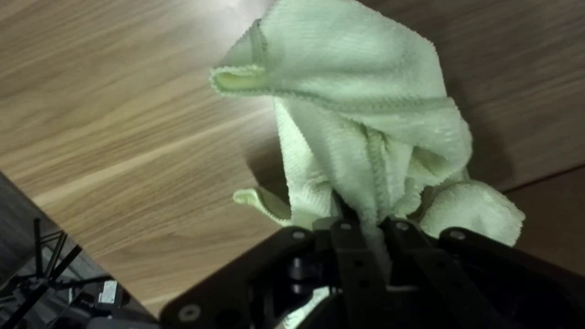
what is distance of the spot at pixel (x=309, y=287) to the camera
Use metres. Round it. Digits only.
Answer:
0.12
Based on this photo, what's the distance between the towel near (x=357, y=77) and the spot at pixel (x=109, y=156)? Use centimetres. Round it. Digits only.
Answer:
24
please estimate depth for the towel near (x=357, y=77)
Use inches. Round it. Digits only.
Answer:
5
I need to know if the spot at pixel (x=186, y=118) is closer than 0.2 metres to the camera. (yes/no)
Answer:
No.
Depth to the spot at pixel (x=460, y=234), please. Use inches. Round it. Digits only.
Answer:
5
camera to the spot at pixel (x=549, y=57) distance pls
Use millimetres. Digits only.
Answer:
213
